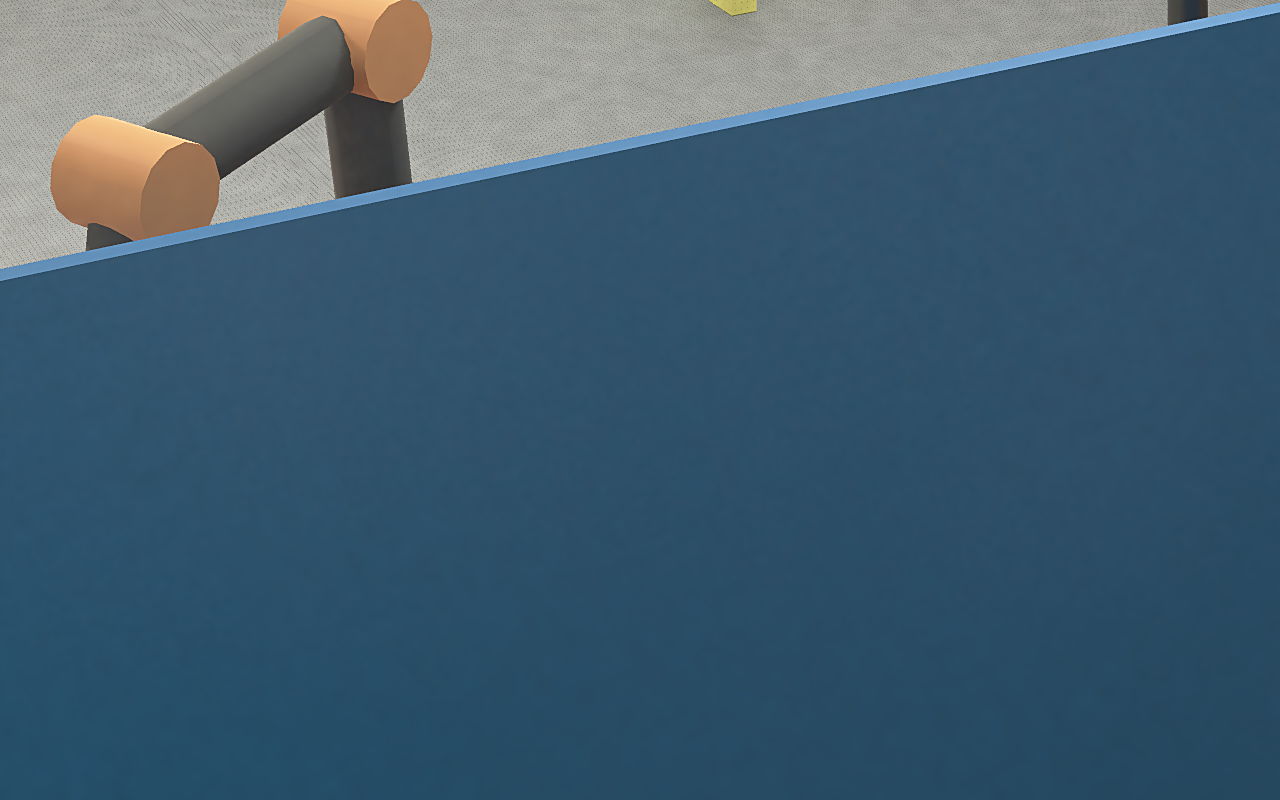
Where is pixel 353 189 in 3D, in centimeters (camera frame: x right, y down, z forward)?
(-27.6, -20.2, 261.7)

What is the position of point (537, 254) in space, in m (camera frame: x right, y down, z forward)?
(-0.084, -0.120, 2.240)

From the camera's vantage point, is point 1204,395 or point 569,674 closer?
point 569,674

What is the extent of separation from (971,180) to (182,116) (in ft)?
2.291

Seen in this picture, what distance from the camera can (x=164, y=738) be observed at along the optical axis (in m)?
2.280

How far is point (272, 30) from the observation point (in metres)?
5.899

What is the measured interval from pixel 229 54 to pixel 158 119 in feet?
11.336

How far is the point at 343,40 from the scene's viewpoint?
2.511 m

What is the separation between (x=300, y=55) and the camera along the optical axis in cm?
247.8

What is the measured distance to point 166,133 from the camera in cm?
236.5

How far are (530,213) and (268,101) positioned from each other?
34.6 cm

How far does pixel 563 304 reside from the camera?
89.50 inches

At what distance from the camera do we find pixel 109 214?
2.329 m

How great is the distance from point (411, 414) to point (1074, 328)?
672mm

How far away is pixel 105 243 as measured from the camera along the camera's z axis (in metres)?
2.349

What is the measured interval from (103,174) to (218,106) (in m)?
0.136

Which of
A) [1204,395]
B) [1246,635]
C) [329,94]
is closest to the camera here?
[329,94]

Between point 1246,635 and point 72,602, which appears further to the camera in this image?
point 1246,635

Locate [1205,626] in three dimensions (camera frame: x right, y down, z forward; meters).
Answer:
(0.586, 0.235, 2.817)

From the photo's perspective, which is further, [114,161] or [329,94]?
[329,94]

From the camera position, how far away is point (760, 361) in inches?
94.33

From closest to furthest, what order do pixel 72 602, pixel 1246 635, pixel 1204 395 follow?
pixel 72 602 < pixel 1204 395 < pixel 1246 635

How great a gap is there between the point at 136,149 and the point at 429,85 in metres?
3.324
